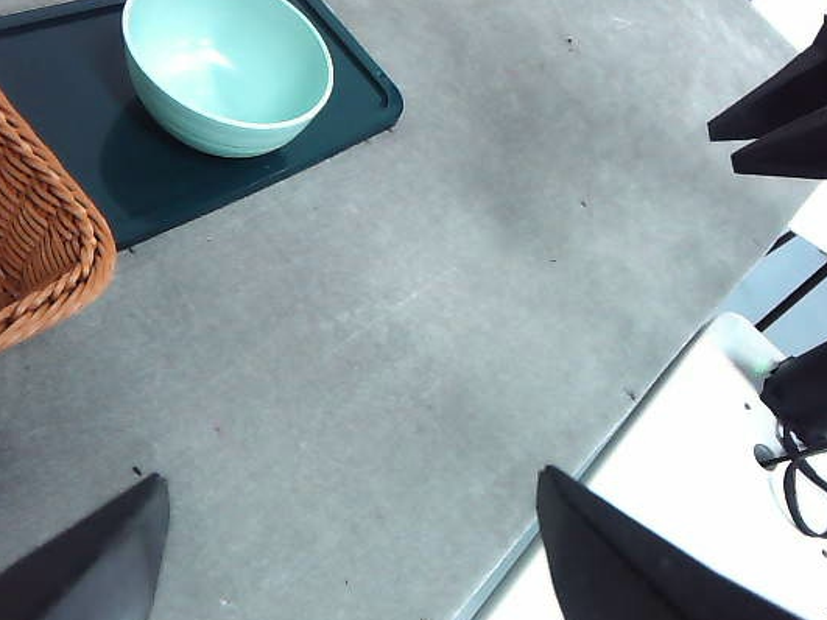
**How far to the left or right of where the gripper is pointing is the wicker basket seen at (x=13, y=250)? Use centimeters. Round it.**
Looks like 16cm to the left.

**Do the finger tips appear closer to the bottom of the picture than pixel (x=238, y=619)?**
No.

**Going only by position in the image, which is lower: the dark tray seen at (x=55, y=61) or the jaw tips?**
The jaw tips are lower in the image.

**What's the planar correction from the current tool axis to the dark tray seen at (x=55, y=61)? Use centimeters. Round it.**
Move 18cm to the left and 7cm up.

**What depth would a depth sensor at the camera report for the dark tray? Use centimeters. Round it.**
42cm, roughly.

